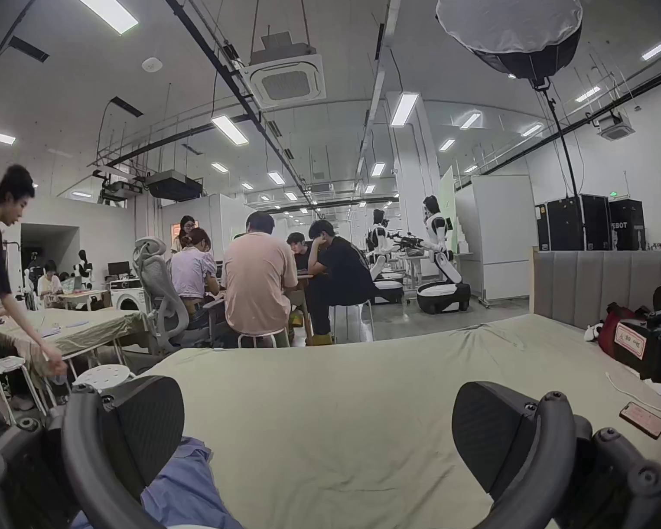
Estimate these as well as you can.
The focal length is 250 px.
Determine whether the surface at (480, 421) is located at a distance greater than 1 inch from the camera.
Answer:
yes
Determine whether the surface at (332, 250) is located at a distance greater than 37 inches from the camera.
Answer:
yes
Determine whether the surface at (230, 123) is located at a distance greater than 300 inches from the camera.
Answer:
no
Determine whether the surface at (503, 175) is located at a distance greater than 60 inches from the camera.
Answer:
yes
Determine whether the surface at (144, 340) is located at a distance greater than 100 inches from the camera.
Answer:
no
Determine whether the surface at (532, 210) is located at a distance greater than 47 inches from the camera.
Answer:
yes
